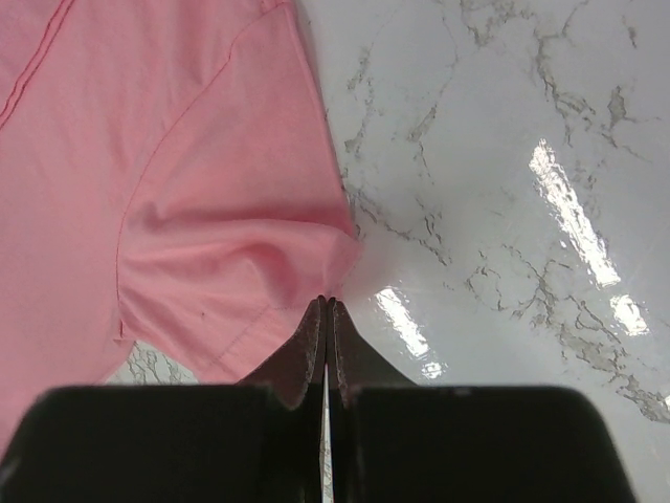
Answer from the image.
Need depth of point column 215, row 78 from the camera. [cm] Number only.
18.4
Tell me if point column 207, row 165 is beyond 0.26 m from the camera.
no
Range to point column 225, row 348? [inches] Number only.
9.2
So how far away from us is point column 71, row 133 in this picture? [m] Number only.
0.225
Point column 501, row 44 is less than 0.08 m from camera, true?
no
